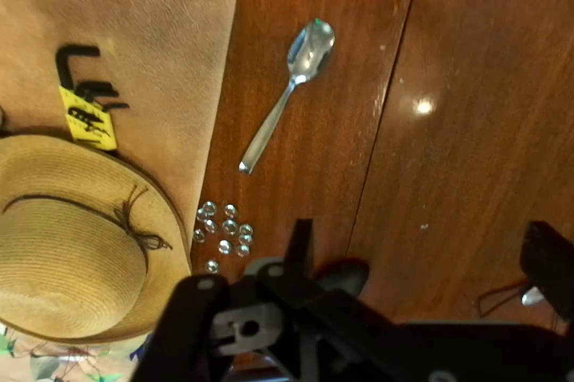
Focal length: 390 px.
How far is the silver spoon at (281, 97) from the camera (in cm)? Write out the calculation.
Physical size: about 20.0 cm
Endpoints: (239, 170), (326, 22)
Apparent size = sqrt((326 - 239)^2 + (170 - 22)^2) = 172 px
Distance from the camera = focal length * physical size / apparent size = 390 * 20.0 / 172 = 45.3 cm
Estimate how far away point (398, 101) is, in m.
0.424
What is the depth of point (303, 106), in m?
0.437
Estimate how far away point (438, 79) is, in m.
0.409
